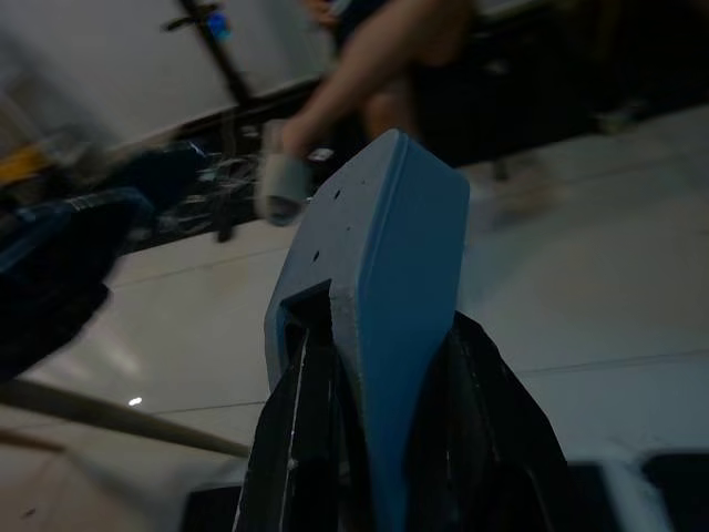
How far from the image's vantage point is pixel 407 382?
0.078 m

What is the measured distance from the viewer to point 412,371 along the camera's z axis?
8.0cm

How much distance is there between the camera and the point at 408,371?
3.12 inches

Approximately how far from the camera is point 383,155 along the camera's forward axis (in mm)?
104

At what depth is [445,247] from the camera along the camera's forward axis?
96 mm

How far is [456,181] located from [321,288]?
4.2 centimetres

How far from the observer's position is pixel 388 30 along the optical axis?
0.817m

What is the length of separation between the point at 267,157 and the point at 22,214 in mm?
792

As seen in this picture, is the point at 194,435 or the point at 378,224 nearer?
the point at 378,224

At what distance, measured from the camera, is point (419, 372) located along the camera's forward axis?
0.263 ft

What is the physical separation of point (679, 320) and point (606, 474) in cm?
32.8

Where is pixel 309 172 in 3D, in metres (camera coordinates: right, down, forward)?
(-0.094, -0.182, 0.958)

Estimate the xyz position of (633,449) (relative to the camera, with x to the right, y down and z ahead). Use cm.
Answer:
(45.8, 31.5, 74.0)

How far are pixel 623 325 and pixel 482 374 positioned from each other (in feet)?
3.105

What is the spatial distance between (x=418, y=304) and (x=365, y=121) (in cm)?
86.5

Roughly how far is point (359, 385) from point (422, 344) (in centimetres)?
1.5

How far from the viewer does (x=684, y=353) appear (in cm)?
81.2

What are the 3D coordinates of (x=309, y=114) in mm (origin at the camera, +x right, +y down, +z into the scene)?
(-89, -285, 899)

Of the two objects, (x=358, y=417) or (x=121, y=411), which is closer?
(x=358, y=417)

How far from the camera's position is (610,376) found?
2.716ft
